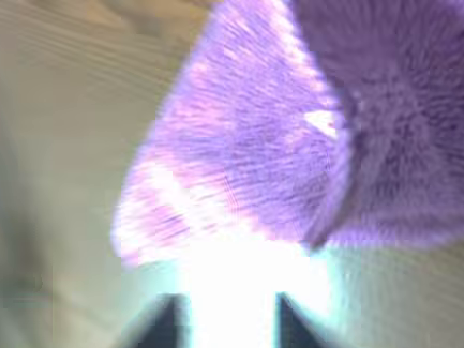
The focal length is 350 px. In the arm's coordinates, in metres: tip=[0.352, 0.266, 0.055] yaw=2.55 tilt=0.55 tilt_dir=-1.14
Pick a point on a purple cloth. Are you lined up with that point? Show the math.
Purple cloth: at (430, 76)
Where the gripper would land: (287, 254)
Offset right in the image ≈ 0.047 m
Offset up in the image ≈ 0.069 m
Image right, in the arm's axes = (cos(yaw), sin(yaw)) = (cos(2.55), sin(2.55)) = (-0.830, 0.558)
Image up, in the arm's axes = (-sin(yaw), cos(yaw)) = (-0.558, -0.830)
Move = offset right * image right + offset up * image up = 0.047 * (-0.830, 0.558) + 0.069 * (-0.558, -0.830) = (-0.078, -0.031) m
Goal = tip + move = (0.352, 0.266) + (-0.078, -0.031) = (0.274, 0.235) m
Length of the move = sqrt((-0.078)^2 + (-0.031)^2) = 0.084 m
Lined up (within 0.02 m)? 0.084 >= 0.02, so no
